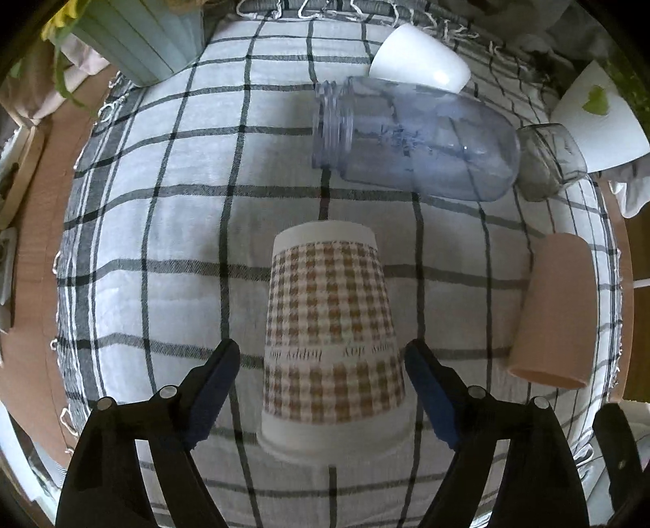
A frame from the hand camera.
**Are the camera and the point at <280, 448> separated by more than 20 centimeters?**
No

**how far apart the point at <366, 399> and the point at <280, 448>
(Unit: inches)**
1.5 inches

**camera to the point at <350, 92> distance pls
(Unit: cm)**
9.6 centimeters

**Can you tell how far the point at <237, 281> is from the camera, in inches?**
5.6 inches

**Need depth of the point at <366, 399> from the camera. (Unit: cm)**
7.8 centimeters

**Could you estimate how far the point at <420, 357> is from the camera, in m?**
0.091 meters

